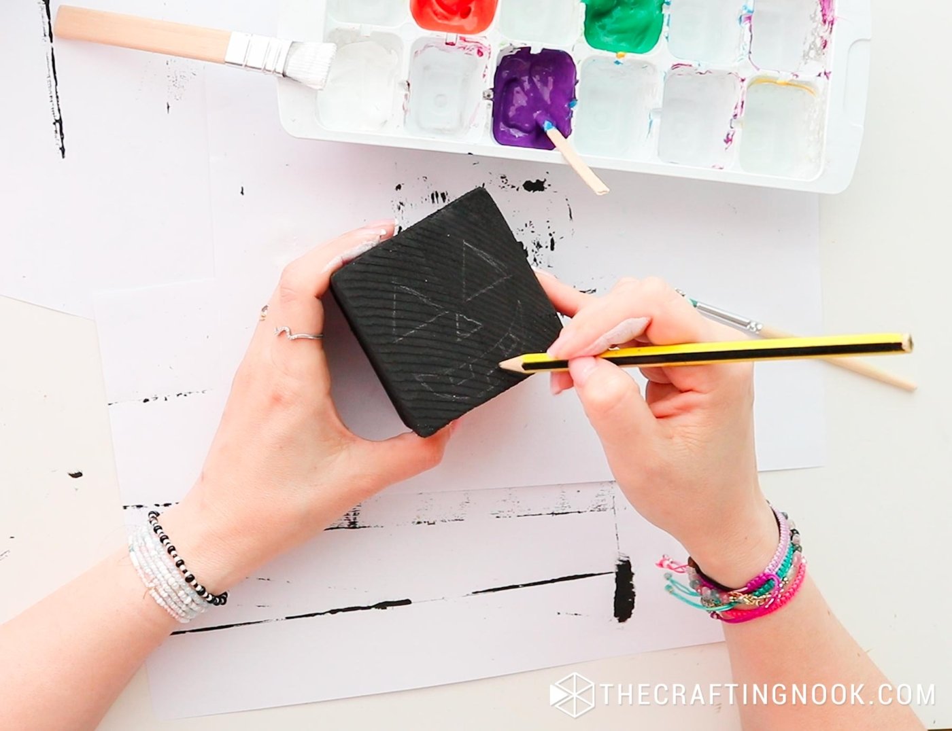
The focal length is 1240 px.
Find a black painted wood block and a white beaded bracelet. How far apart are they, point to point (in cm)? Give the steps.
Black painted wood block: at (447, 310), depth ≈ 53.3 cm
White beaded bracelet: at (163, 576), depth ≈ 54.9 cm
Gap in the image plane ≈ 17.2 cm
Depth gap = 54.9 - 53.3 = 1.6 cm
Distance = √(gap in the image plane² + depth gap²) = √(17.2² + 1.6²) = 17.3 cm
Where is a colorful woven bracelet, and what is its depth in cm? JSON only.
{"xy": [753, 590], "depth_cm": 54.4}
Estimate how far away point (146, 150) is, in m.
0.580
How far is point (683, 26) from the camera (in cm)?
59.6
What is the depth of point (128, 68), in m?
0.577
